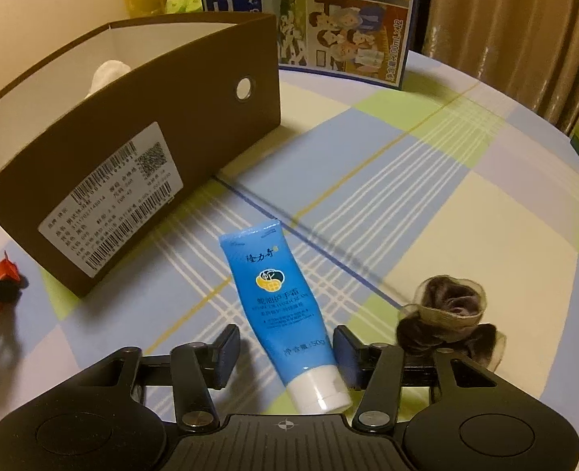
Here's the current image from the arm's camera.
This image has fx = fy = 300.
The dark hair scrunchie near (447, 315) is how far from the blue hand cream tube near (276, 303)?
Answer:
8.2 cm.
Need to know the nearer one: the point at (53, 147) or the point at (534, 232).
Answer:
The point at (53, 147).
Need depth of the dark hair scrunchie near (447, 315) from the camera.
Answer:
12.3 cm.
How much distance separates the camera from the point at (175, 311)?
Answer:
17.7 cm.
